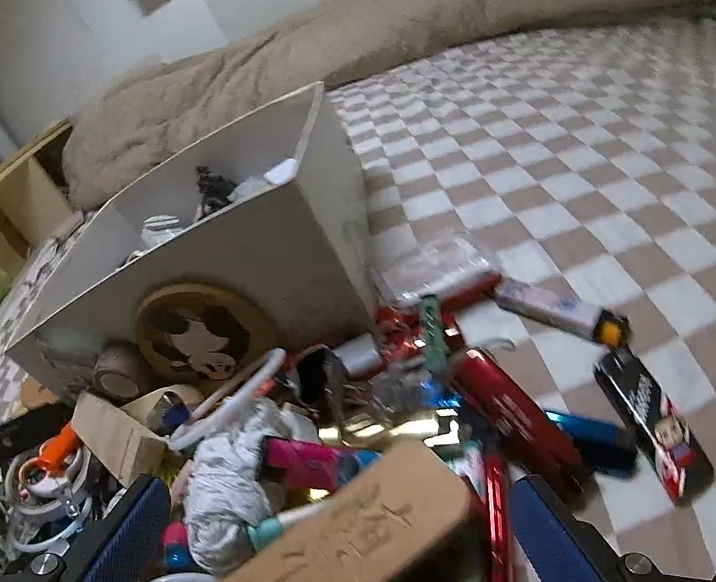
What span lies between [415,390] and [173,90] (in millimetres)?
1026

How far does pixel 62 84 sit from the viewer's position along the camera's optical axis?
985mm

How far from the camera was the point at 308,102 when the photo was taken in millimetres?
388

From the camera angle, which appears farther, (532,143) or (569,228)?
(532,143)

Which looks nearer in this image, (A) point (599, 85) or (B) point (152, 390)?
(B) point (152, 390)

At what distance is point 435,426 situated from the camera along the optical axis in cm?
17.0

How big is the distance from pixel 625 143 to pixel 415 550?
393 mm

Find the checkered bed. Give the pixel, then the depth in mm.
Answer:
(631, 189), 262 mm

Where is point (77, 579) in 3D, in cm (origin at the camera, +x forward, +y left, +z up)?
(4.8, 5.5, -5.3)

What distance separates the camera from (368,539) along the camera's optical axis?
117 mm

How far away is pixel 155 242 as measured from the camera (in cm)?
41.4

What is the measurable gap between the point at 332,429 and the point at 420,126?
416mm

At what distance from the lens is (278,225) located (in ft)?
0.641

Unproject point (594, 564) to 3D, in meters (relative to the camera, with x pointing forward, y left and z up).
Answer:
(0.056, -0.049, -0.052)

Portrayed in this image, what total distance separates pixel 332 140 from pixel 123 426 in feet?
0.839

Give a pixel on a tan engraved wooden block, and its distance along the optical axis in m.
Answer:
(298, 579), 0.114 m

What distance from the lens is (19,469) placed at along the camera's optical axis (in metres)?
0.215

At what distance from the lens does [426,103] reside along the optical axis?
0.546m
